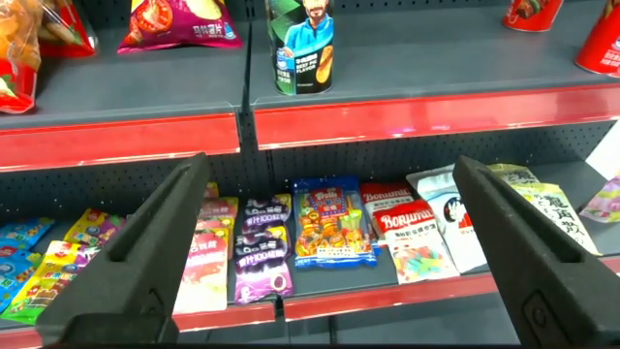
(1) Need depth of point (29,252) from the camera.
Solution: It's 696 mm away.
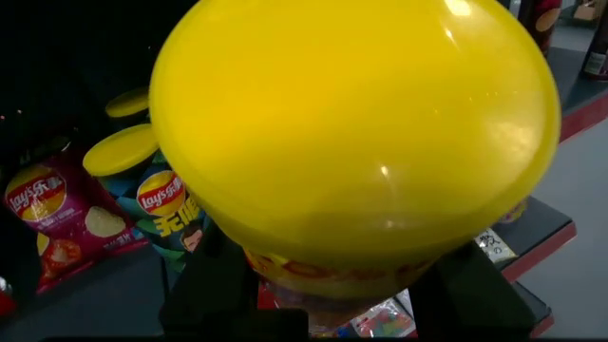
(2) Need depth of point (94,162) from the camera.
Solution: It's 256 mm away.
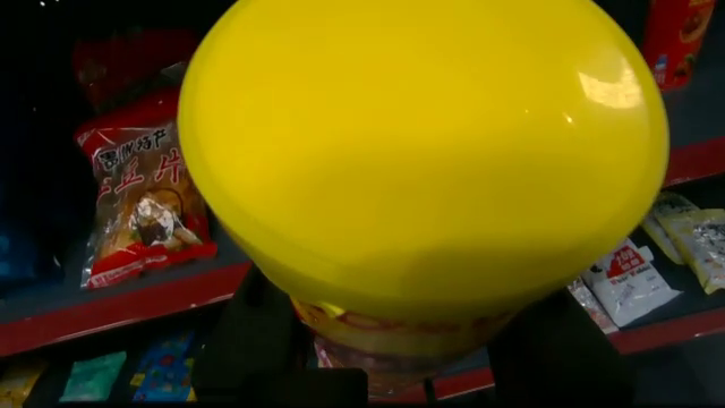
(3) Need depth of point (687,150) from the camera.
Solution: It's 407 mm away.
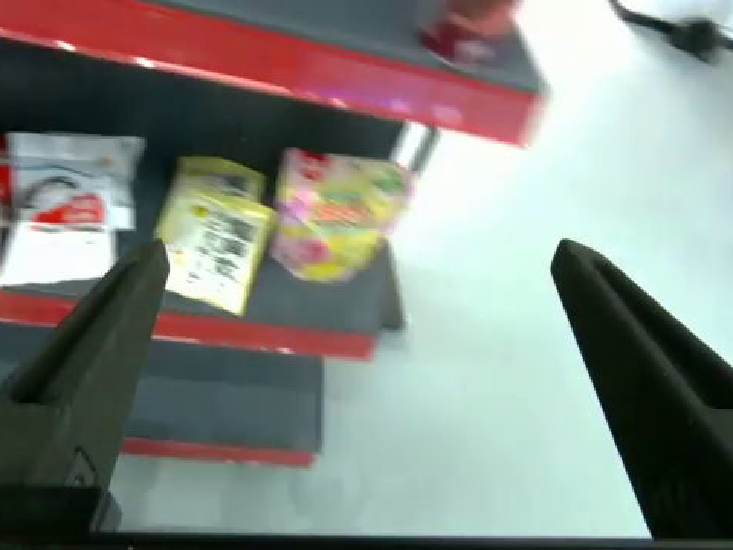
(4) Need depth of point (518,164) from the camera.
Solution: It's 1909 mm away.
